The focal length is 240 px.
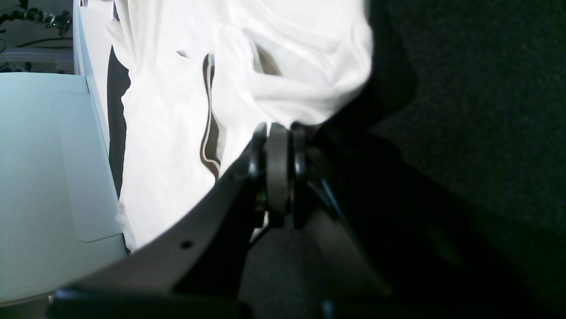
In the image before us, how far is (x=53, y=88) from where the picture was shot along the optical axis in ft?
1.929

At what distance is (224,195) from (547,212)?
101 mm

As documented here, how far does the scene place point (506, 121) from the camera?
0.080 metres

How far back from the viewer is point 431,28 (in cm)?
9.3

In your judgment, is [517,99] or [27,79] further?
[27,79]

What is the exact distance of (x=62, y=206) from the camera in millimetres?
508

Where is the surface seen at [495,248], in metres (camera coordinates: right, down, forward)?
(0.074, 0.031, 0.083)

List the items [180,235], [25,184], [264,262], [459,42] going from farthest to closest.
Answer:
[25,184] > [264,262] > [459,42] > [180,235]

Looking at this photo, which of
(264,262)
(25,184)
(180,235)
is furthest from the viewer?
(25,184)

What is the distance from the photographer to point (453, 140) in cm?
9.1

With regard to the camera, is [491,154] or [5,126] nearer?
[491,154]

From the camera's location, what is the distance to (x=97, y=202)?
535 mm

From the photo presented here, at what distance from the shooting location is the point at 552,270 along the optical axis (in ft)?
0.246

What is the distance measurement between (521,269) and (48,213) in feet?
2.309

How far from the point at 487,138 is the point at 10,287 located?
27.90 inches

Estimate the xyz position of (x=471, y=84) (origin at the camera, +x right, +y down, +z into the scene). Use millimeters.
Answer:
(67, -27, 86)

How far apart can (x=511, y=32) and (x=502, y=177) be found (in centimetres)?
4.7

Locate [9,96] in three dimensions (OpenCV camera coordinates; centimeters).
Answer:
(-62.8, -14.5, 54.3)

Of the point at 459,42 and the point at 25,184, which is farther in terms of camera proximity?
the point at 25,184

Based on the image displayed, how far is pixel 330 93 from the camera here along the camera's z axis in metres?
0.103

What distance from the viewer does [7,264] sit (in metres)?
0.439

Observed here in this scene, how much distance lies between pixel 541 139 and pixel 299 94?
0.277 ft

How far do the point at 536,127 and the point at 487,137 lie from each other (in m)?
0.012
